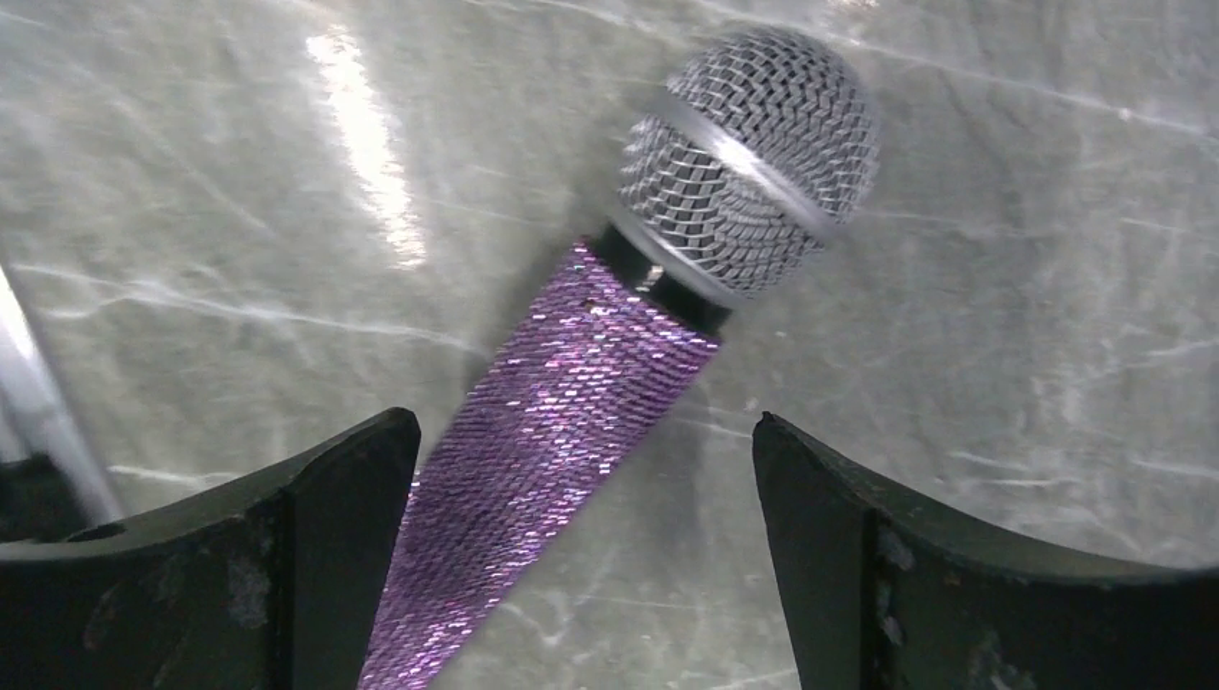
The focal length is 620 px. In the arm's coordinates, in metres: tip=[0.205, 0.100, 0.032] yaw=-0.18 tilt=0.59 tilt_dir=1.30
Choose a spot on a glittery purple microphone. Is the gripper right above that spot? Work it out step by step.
Glittery purple microphone: at (751, 150)
Spot straight below the gripper: (582, 421)
Error right in the picture ≈ 0.032 m
Error up in the picture ≈ 0.062 m
Picture right, in the arm's axes = (cos(yaw), sin(yaw)) = (cos(-0.18), sin(-0.18)) = (0.984, -0.179)
Picture up, in the arm's axes = (-sin(yaw), cos(yaw)) = (0.179, 0.984)
Move = error right × picture right + error up × picture up = 0.032 × (0.984, -0.179) + 0.062 × (0.179, 0.984) = (0.043, 0.055) m
Goal = tip + move = (0.205, 0.100) + (0.043, 0.055) = (0.248, 0.155) m
Length of the move = √(0.043² + 0.055²) = 0.070 m
Lined up (within 0.02 m)? 0.070 ≥ 0.02, so no
